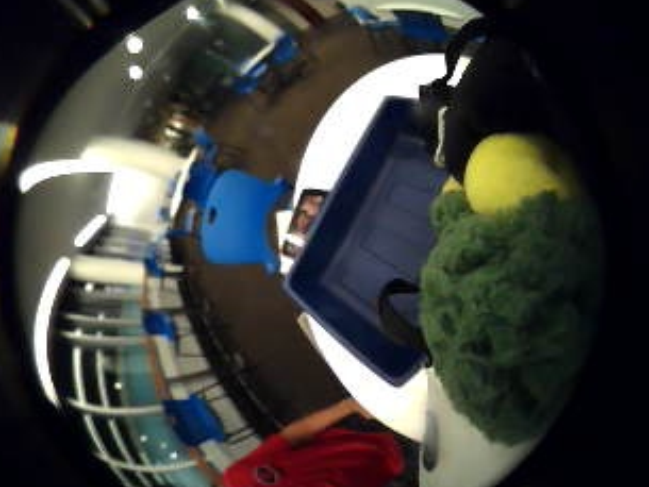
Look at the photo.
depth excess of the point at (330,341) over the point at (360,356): 13.0 cm
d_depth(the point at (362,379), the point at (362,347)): 7.5 cm
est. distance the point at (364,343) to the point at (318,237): 18.8 cm
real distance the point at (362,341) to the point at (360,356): 2.8 cm
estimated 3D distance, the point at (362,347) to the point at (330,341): 13.9 cm
